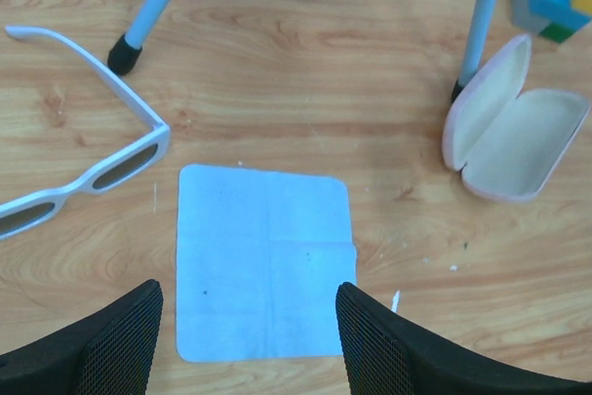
Question: For this image, determine the depth of the smooth pale pink oval case at <512, 131>. I need it in centimeters.
Answer: Its depth is about 40.1cm.

Question: Looking at this photo, what's the depth of the light blue cloth at <265, 233>? I need it in centimeters.
Answer: It's about 31.2cm away.

Question: Is the light blue cloth at <265, 233> small enough across to fit a 20cm opening? Answer yes or no.
Answer: Yes

